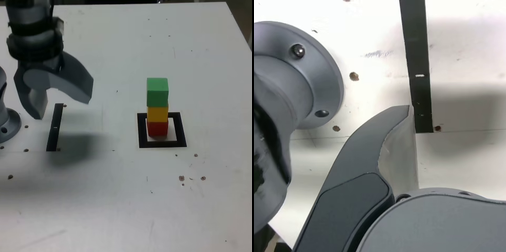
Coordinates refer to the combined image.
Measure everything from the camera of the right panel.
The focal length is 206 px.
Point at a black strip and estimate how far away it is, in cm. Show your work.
Location: (418, 69)
Opposite edges: (407, 67), (428, 65)
Size in pixels = sqrt((428 - 407)**2 + (67 - 65)**2) = 21 px
True size ~ 2.0 cm
Depth = focal length * true size / size in pixels = 206 * 2.0 / 21 = 19.6 cm
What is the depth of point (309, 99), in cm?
18.0
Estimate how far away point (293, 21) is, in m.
0.169
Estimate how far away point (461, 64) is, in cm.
18.6
